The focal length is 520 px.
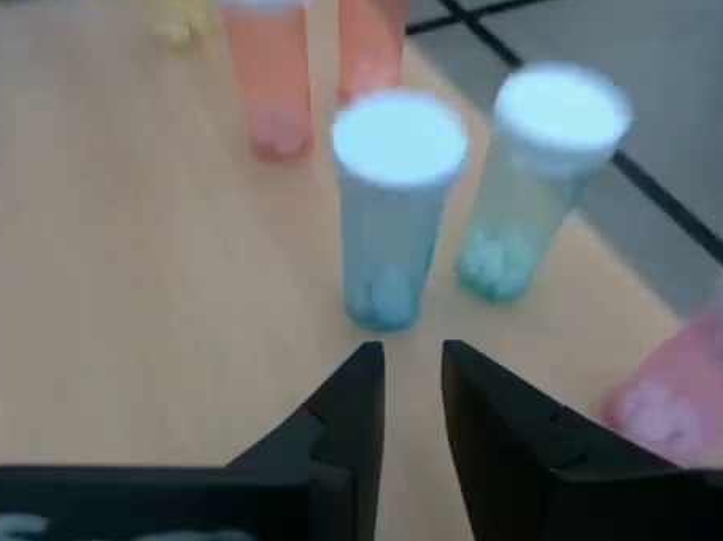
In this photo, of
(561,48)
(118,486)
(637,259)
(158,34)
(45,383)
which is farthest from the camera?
(561,48)

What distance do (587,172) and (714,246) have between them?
5.324 ft

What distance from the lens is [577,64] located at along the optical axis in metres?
1.900

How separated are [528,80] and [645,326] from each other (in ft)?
0.270

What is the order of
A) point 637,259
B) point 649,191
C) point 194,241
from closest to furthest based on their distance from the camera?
1. point 194,241
2. point 637,259
3. point 649,191

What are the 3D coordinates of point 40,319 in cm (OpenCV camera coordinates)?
(-9.1, 1.4, 14.5)

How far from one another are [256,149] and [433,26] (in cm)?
205.8

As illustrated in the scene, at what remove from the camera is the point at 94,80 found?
0.204 meters

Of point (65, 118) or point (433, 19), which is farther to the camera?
point (433, 19)

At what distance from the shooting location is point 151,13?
0.231 meters

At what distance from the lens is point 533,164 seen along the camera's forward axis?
10.4 cm

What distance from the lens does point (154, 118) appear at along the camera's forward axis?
19.3 centimetres

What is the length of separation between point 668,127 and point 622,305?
1.892m

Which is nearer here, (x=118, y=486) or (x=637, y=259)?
(x=118, y=486)

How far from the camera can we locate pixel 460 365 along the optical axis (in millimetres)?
91

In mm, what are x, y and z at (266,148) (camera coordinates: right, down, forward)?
(-33, -42, 177)

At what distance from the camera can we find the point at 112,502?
0.113 feet

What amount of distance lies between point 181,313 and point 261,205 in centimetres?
4.5

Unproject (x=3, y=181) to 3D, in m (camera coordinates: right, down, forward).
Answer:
(-0.121, -0.030, 0.173)

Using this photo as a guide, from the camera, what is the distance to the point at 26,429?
0.128 meters

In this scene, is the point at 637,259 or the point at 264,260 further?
the point at 637,259

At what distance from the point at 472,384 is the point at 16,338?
5.03 inches

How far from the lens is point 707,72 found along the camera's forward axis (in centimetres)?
189.6
